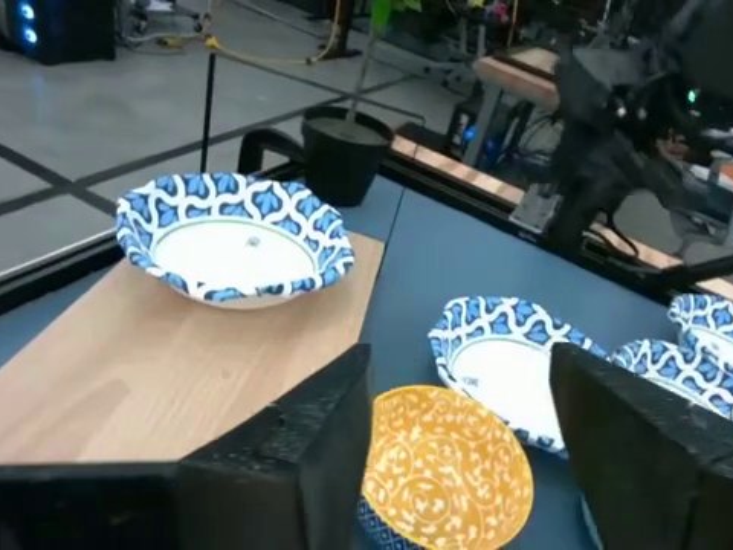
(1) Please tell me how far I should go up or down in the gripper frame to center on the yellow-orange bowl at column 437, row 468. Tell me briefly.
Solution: Roughly 19.3 centimetres down.
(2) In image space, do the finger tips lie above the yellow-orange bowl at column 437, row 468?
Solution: Yes.
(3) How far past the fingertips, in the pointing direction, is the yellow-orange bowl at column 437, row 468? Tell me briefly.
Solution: Around 19.2 centimetres forward.
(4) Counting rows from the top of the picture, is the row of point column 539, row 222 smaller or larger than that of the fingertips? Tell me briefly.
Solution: The row number is smaller for point column 539, row 222.
